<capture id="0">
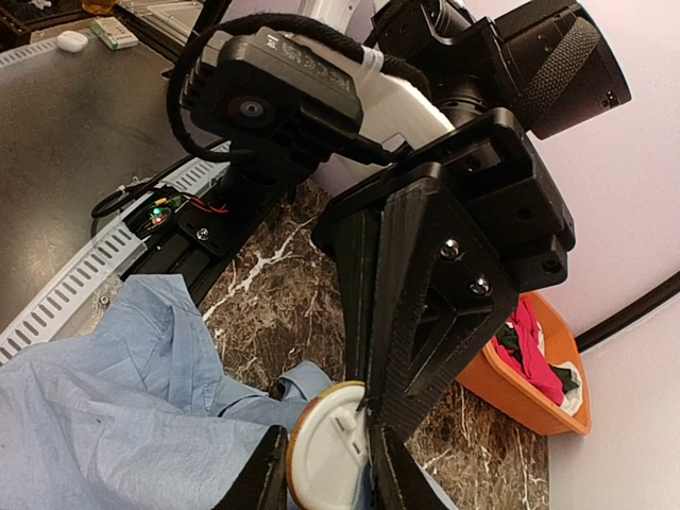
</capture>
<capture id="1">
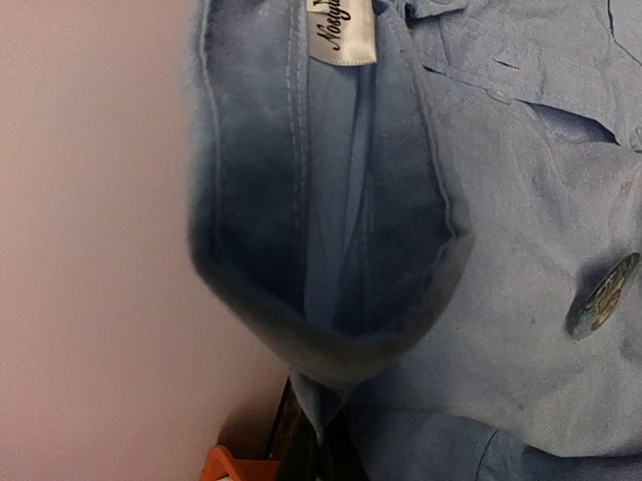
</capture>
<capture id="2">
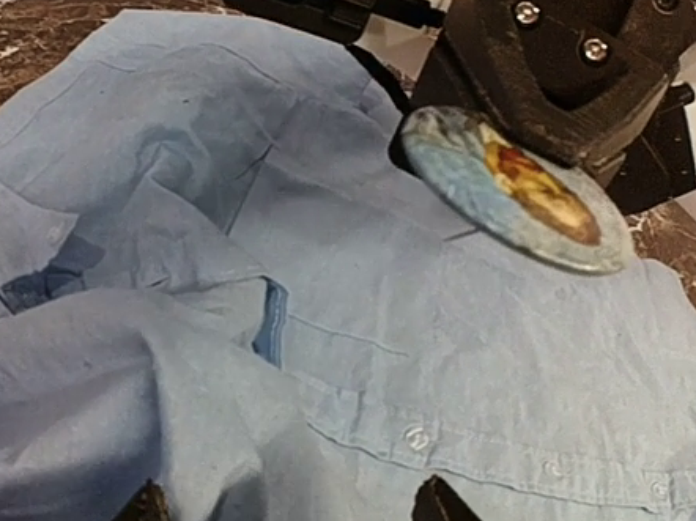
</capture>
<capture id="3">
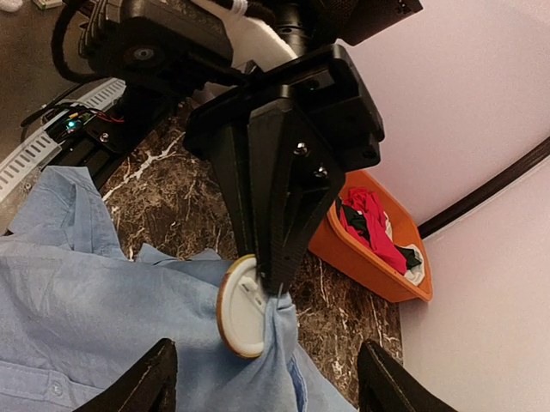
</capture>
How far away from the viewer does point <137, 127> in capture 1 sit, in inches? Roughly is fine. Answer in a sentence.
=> In camera coordinates, point <137, 127> in capture 1 has a depth of 12 inches.
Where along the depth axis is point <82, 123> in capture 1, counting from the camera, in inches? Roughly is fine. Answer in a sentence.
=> The depth at point <82, 123> in capture 1 is 11 inches.
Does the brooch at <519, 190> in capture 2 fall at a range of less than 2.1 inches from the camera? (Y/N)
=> N.
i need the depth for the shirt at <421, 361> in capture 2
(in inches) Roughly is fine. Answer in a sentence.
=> The distance between the camera and the shirt at <421, 361> in capture 2 comes out to 11 inches.
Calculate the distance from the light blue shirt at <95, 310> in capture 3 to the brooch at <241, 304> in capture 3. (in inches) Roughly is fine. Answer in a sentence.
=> The distance separating the light blue shirt at <95, 310> in capture 3 and the brooch at <241, 304> in capture 3 is roughly 4 inches.
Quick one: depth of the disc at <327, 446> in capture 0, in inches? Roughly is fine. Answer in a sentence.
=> The picture puts the disc at <327, 446> in capture 0 at a depth of 3 inches.
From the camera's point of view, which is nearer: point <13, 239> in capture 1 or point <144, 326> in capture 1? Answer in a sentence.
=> Measured from the camera, the closer of point <13, 239> in capture 1 and point <144, 326> in capture 1 is point <13, 239> in capture 1.
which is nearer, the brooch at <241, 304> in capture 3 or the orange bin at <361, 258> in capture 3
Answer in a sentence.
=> When the brooch at <241, 304> in capture 3 and the orange bin at <361, 258> in capture 3 are compared by distance to the camera, the closer is the brooch.
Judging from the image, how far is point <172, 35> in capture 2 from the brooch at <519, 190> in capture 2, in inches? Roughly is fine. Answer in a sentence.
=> As the crow flies, point <172, 35> in capture 2 to the brooch at <519, 190> in capture 2 is 13 inches.
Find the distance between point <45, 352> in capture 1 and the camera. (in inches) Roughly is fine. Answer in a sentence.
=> Along the camera's viewing axis, point <45, 352> in capture 1 is 12 inches out.
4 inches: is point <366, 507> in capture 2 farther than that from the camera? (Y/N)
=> Y.
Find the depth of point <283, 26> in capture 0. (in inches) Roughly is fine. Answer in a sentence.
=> The depth of point <283, 26> in capture 0 is 4 inches.
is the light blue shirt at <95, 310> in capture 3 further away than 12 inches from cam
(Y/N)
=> N.
